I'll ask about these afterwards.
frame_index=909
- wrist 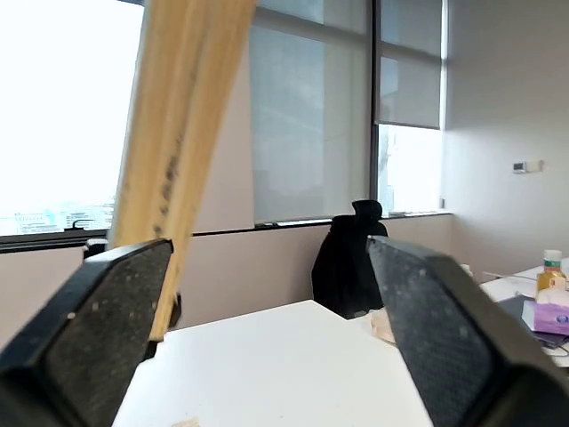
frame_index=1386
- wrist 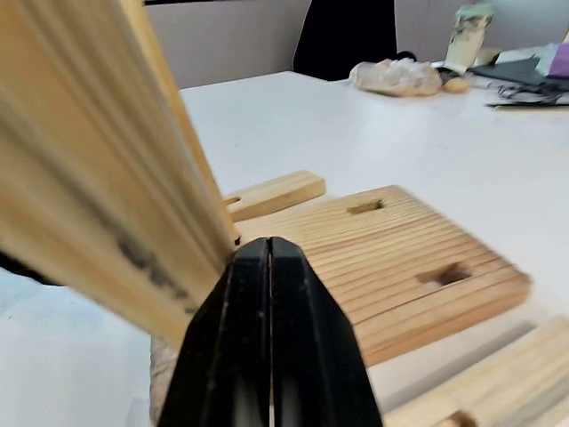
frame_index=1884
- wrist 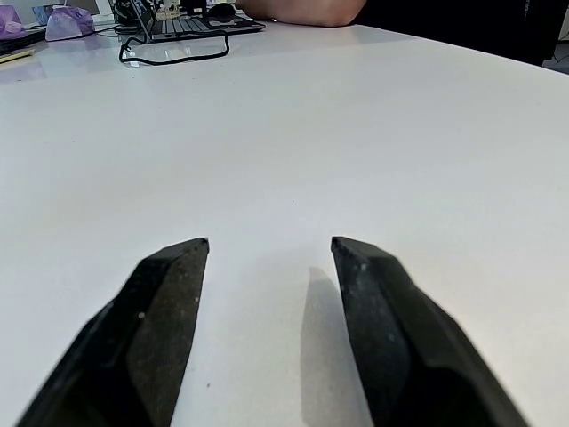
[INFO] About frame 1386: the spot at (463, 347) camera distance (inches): 6
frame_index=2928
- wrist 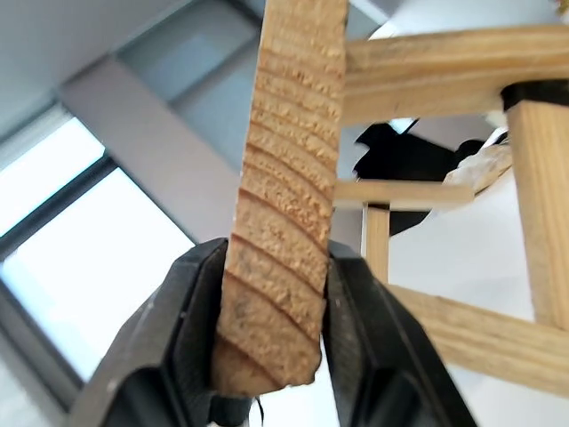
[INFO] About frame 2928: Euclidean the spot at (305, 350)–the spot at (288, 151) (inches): 2
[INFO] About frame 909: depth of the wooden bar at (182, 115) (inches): 5
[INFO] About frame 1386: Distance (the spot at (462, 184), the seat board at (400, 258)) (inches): 7
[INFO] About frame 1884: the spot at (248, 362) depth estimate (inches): 4
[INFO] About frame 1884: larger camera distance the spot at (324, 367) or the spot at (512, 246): spot at (512, 246)
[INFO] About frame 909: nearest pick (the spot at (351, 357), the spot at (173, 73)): spot at (173, 73)
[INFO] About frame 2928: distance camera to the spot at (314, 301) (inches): 3
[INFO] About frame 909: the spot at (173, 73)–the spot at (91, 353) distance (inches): 4
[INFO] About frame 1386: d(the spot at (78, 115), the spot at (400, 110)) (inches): 22
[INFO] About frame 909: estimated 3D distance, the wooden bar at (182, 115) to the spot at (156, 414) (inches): 24
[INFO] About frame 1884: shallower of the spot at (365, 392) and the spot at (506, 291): spot at (365, 392)
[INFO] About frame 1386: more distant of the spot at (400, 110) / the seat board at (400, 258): spot at (400, 110)
